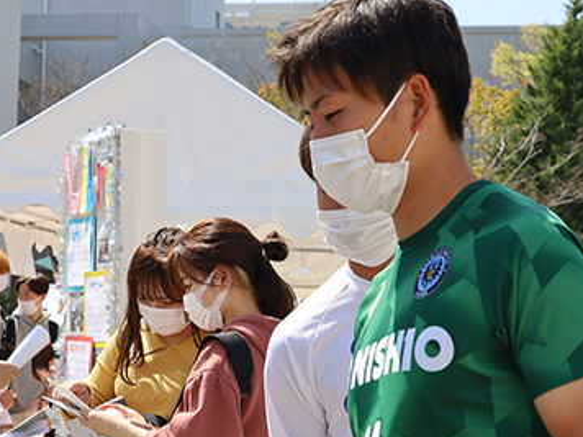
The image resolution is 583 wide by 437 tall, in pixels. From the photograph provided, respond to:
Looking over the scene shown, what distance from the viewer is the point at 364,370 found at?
195cm

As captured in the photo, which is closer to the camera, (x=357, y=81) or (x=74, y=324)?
(x=357, y=81)

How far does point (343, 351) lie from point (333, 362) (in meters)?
0.04

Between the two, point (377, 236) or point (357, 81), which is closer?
point (357, 81)

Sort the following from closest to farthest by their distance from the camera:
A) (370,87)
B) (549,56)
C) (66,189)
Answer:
(370,87) → (66,189) → (549,56)

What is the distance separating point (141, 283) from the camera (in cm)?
404

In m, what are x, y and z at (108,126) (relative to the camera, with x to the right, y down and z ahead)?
(-0.83, -0.41, 5.23)

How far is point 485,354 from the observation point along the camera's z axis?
5.65 ft

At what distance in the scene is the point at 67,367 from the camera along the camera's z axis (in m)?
5.26

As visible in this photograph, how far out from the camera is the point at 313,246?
11131mm

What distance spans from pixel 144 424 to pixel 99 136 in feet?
6.40

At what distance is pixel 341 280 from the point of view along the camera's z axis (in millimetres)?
3034

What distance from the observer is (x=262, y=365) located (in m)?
3.45

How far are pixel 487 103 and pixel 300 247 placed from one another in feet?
67.7

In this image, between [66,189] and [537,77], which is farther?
[537,77]

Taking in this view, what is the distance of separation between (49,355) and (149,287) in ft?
12.2

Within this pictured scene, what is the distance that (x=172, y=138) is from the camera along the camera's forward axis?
787 cm

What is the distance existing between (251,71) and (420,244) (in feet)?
107

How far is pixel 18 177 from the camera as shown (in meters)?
7.92

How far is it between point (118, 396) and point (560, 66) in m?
37.2

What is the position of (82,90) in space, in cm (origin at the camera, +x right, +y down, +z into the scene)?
(-148, -90, 820)

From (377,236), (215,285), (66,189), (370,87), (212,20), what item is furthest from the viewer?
(212,20)

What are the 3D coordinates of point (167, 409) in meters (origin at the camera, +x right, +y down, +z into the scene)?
(-0.43, 0.66, 3.96)
